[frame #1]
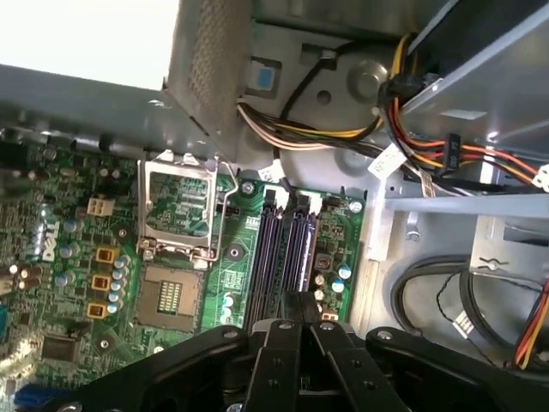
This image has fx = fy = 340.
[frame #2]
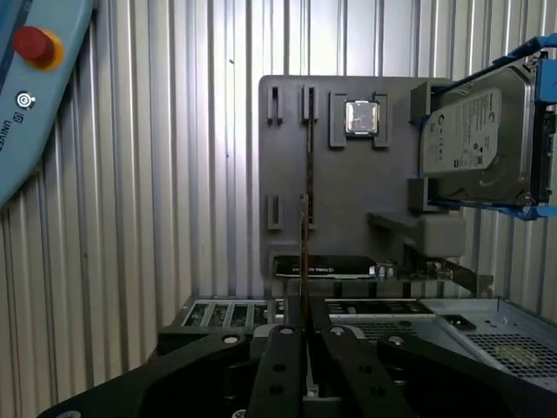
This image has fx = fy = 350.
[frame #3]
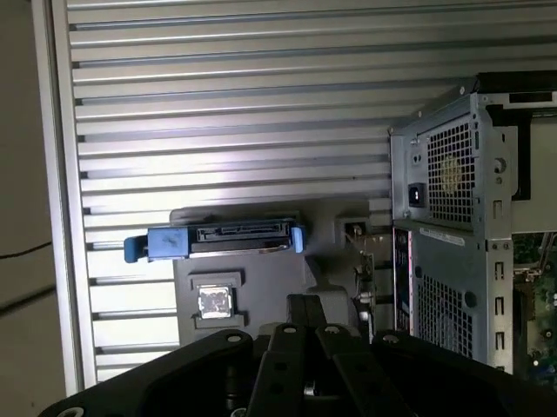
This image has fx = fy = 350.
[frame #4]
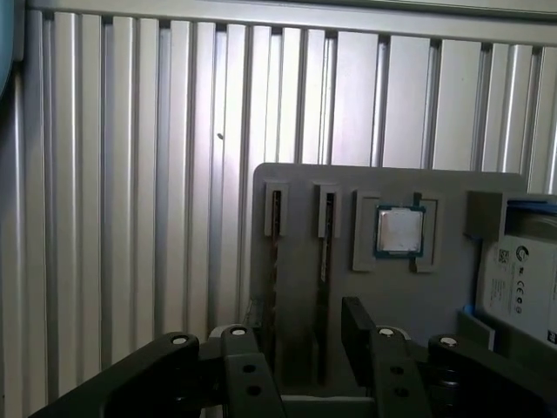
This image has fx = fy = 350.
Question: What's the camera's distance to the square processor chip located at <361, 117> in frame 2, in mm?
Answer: 346 mm.

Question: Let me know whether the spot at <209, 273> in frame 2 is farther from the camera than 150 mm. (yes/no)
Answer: Yes.

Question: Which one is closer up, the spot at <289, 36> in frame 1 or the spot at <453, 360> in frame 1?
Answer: The spot at <453, 360> in frame 1.

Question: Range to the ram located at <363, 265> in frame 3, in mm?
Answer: 333 mm.

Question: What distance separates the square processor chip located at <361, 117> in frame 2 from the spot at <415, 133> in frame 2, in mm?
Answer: 62 mm.

